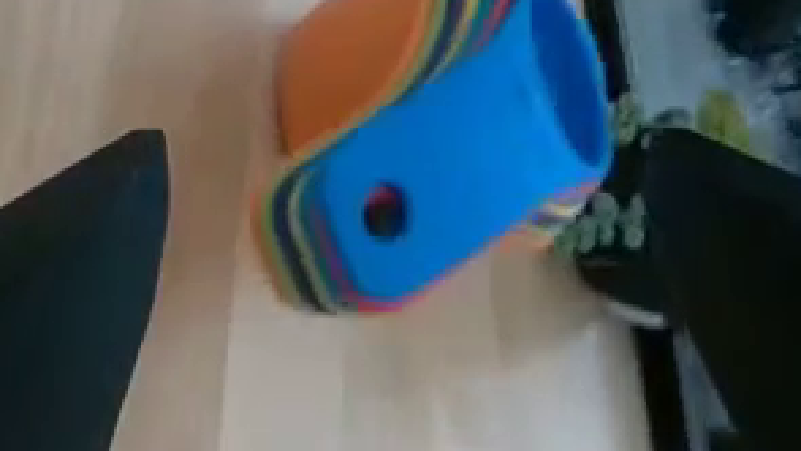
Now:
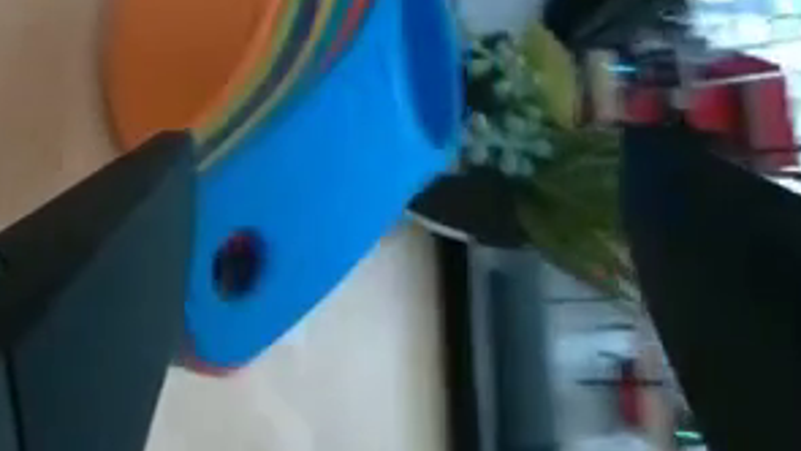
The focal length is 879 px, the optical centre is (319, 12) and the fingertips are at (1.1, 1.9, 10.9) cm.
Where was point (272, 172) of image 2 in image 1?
[412, 138]
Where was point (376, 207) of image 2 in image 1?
[519, 196]
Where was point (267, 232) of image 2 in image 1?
[408, 187]
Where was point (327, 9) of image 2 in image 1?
[465, 28]
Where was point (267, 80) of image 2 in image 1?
[414, 80]
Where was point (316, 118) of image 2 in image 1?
[452, 96]
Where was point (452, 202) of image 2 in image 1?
[638, 283]
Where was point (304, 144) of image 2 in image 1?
[442, 117]
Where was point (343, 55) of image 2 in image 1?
[477, 52]
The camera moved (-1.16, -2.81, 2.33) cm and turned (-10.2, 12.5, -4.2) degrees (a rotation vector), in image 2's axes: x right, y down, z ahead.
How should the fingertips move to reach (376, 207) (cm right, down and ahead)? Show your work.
Same point in image 1: (519, 196)
Lens distortion: small
Corrected for the turn = (519, 196) rotated by (10.2, -12.5, 4.2) degrees = (314, 41)
Shift in y = 41 - 207 = -166 px
Pixels from centre = 41 - 12 = 29 px
Depth = (focal length * move down - pixels from centre * move ahead) / shift = (879 * (-2.81) - 29 * 2.33) / (-166) = (-2469.99 - 67.57) / (-166) = -2537.56 / (-166) = 15.3 cm
Right of the camera = (x - centre x) * depth / focal length = (376 - 319) * 15.3 / 879 = 1.0 cm
Down from the camera = (y - centre y) * depth / focal length = (207 - 12) * 15.3 / 879 = 3.4 cm
From the fingertips = (right, down, depth) - fingertips = (1.0, 3.4, 15.3) - (1.1, 1.9, 10.9) = (-0.1, 1.5, 4.4) cm
Between the fingers? no
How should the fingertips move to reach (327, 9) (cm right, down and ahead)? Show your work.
Same point in image 1: (465, 28)
Lens distortion: small
Corrected for the turn = (465, 28) rotated by (10.2, -12.5, 4.2) degrees = (276, -126)
Shift in y = -126 - 9 = -135 px
Pixels from centre = -126 - 12 = -138 px
Depth = (focal length * move down - pixels from centre * move ahead) / shift = (879 * (-2.81) - (-138) * 2.33) / (-135) = (-2469.99 - (-321.54)) / (-135) = -2148.45 / (-135) = 15.9 cm
Right of the camera = (x - centre x) * depth / focal length = (327 - 319) * 15.9 / 879 = 0.1 cm
Down from the camera = (y - centre y) * depth / focal length = (9 - 12) * 15.9 / 879 = -0.1 cm
From the fingertips = (right, down, depth) - fingertips = (0.1, -0.1, 15.9) - (1.1, 1.9, 10.9) = (-1.0, -2.0, 5.0) cm
Between the fingers? no
